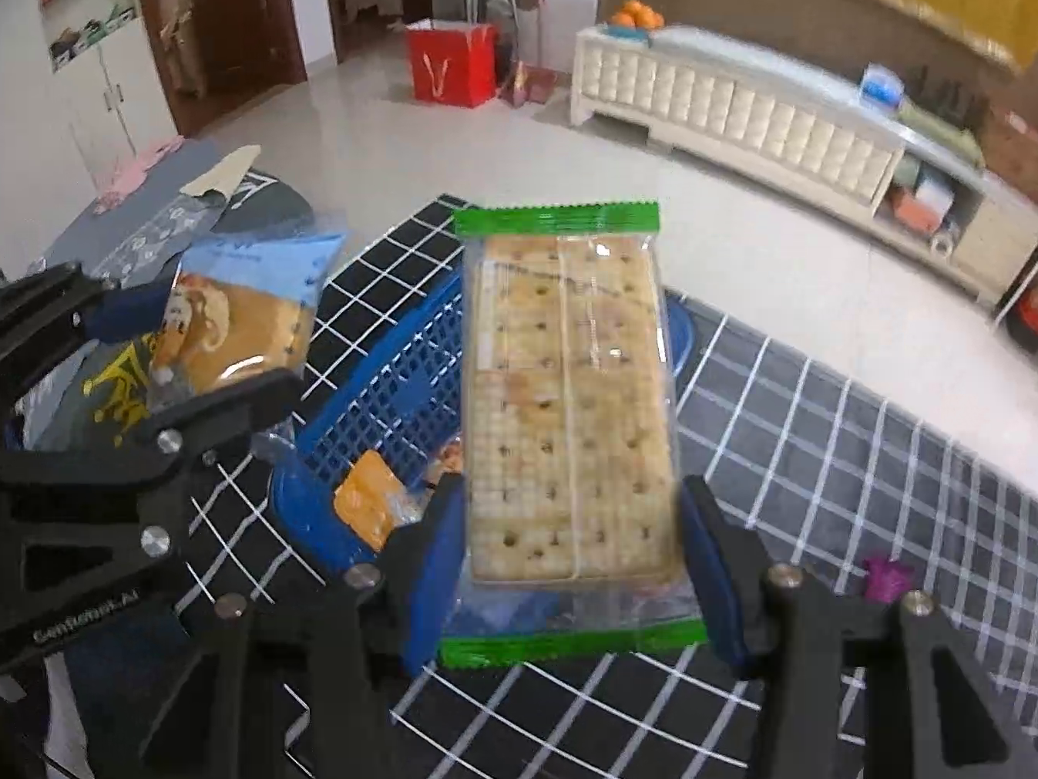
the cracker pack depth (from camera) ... 11 cm
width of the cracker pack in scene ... 5 cm
